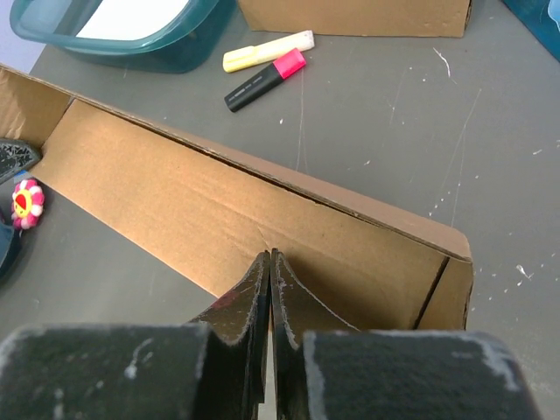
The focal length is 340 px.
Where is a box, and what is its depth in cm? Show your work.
Location: (203, 205)
Opposite edges: (200, 286), (247, 155)
Apparent size = sqrt((247 - 200)^2 + (286 - 155)^2) = 139 px
True size ≈ 6.8 cm
Distance = focal length * true size / apparent size = 340 * 6.8 / 139 = 16.6 cm
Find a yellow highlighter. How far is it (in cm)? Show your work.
Location: (246, 57)
Opposite edges: (223, 64), (313, 37)
Apparent size = sqrt((313 - 223)^2 + (64 - 37)^2) = 94 px
True size ≈ 11.6 cm
Distance = focal length * true size / apparent size = 340 * 11.6 / 94 = 42.0 cm
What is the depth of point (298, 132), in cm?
38.2
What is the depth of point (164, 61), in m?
0.45
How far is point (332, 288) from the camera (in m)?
0.14
